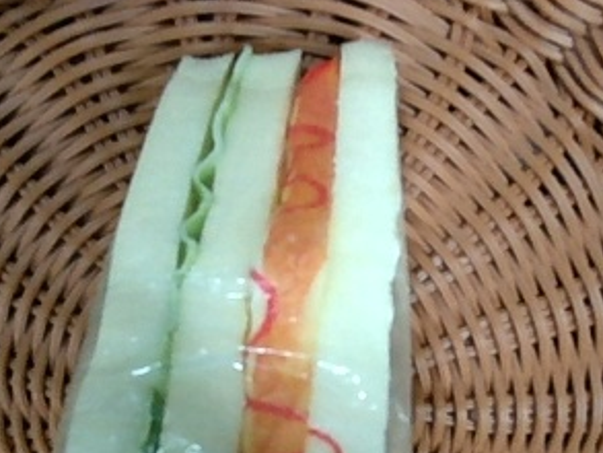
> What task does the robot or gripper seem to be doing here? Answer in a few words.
Picking or placing a packaged sandwich
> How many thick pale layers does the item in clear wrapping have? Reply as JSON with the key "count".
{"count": 3}
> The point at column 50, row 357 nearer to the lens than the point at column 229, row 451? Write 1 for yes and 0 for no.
0
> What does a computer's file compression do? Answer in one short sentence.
It makes files take up less storage space.
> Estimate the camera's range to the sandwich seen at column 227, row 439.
4.5 in.
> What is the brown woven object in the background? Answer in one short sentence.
It is a wicker basket.
